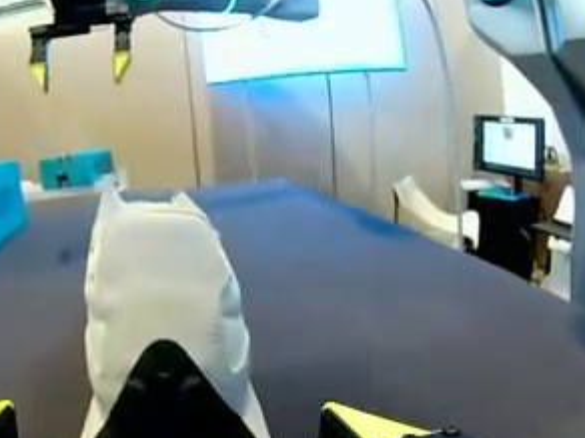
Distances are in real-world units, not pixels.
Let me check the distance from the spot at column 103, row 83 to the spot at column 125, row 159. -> 50 cm
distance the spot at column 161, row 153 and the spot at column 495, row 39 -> 210 cm
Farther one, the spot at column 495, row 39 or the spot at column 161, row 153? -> The spot at column 161, row 153
